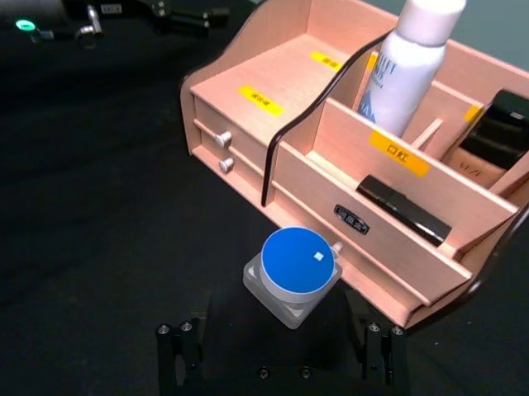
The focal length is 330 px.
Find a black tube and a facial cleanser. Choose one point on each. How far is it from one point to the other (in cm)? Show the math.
Black tube: pixel (405, 210), depth ≈ 25.7 cm
Facial cleanser: pixel (405, 69), depth ≈ 22.4 cm
Difference in the image plane ≈ 10.0 cm
Depth difference = 25.7 - 22.4 = 3.3 cm
Straight-line distance = √(difference in the image plane² + depth difference²) = √(10.0² + 3.3²) = 10.5 cm
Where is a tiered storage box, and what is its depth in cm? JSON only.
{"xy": [281, 82], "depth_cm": 31.8}
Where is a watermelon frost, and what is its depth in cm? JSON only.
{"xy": [297, 264], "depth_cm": 23.2}
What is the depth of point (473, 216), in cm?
23.3
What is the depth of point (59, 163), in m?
0.34
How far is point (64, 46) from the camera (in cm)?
47.0
